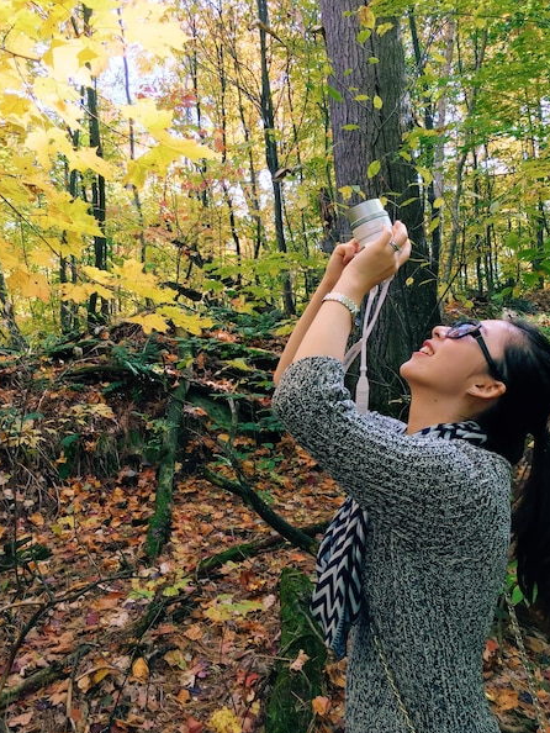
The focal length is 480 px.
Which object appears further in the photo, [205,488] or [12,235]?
[205,488]

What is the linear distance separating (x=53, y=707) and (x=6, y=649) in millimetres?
660

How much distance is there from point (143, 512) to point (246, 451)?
50.4 inches

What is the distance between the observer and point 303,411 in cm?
94

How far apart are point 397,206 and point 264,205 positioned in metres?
8.37

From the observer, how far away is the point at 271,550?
3.80 metres

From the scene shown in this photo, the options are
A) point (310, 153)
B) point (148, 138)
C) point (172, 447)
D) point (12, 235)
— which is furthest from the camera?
point (310, 153)

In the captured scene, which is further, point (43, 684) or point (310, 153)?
point (310, 153)

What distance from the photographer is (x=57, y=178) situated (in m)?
9.19

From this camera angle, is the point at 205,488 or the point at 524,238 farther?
the point at 205,488

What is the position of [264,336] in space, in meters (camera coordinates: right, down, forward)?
(-0.14, -0.40, 6.49)

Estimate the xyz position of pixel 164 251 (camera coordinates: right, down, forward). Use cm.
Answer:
(-216, -226, 949)

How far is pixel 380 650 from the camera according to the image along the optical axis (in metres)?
1.10

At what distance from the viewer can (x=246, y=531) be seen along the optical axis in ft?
13.7

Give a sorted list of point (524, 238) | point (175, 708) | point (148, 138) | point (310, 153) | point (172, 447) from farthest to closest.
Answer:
point (310, 153) > point (172, 447) > point (524, 238) > point (175, 708) > point (148, 138)

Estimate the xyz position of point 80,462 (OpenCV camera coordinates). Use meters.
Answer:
(-1.99, 0.98, 4.98)

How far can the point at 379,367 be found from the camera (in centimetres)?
355

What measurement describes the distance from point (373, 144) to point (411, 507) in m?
2.96

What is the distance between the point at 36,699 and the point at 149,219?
23.3 feet

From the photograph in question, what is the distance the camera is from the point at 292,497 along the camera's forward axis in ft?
15.2

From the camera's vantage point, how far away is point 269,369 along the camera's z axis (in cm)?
605

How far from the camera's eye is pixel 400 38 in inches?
133

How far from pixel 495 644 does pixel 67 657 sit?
2.53 m
